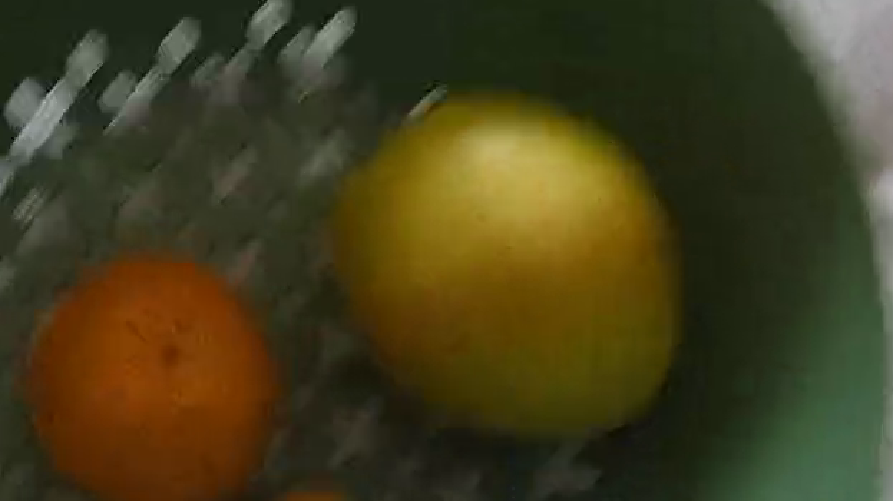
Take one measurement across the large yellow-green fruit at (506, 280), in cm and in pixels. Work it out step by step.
True size ≈ 6.3 cm
Edges: (506, 95), (506, 435)
Size in the image = 435 - 95 = 340 px
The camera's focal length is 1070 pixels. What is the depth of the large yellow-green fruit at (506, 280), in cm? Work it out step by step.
Distance = focal length × true size / size in the image = 1070 × 6.3 / 340 = 19.8 cm
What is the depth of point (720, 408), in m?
0.194
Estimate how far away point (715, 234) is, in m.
0.196
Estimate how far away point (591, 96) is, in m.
0.203
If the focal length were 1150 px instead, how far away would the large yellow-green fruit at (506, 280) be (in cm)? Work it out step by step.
Distance = focal length × true size / size in the image = 1150 × 6.3 / 340 = 21.3 cm
